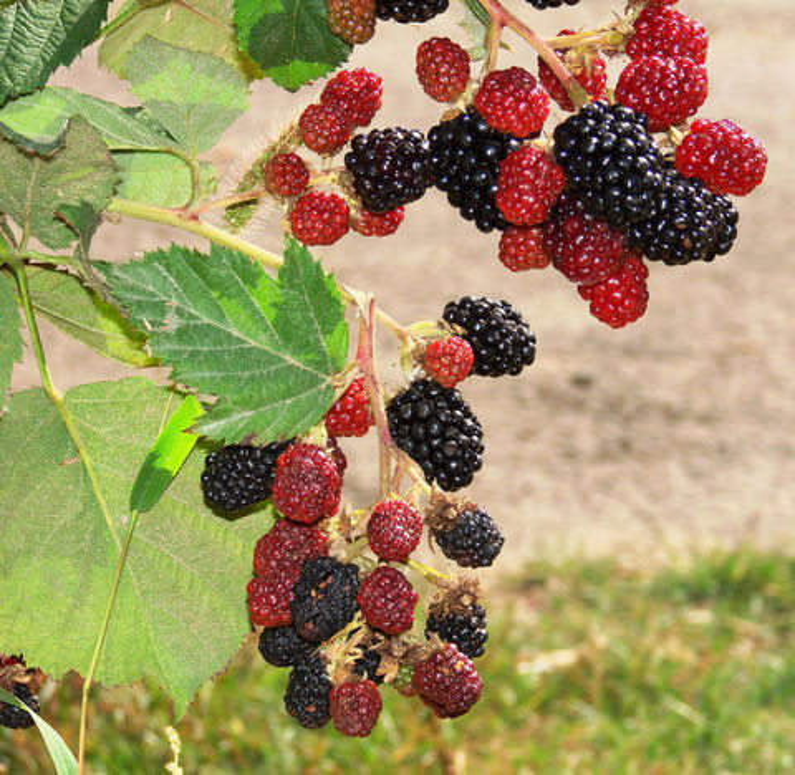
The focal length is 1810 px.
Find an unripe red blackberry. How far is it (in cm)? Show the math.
Location: (722, 158)
Edges: (683, 141), (764, 174)
Size in pixels = √((764 - 683)² + (174 - 141)²) = 87 px
Physical size ≈ 1.6 cm
Distance from the camera = focal length · physical size / size in pixels = 1810 · 1.6 / 87 = 33.3 cm
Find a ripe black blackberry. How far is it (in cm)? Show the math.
Location: (610, 161)
Edges: (582, 108), (641, 219)
Size in pixels = √((641 - 582)² + (219 - 108)²) = 126 px
Physical size ≈ 2.2 cm
Distance from the camera = focal length · physical size / size in pixels = 1810 · 2.2 / 126 = 31.6 cm
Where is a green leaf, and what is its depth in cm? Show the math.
Location: (240, 333)
Edges: (103, 265), (333, 391)
Size in pixels = √((333 - 103)² + (391 - 265)²) = 262 px
Physical size ≈ 4.8 cm
Distance from the camera = focal length · physical size / size in pixels = 1810 · 4.8 / 262 = 33.2 cm
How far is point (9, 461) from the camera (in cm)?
36.4
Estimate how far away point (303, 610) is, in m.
0.326
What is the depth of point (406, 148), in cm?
34.4
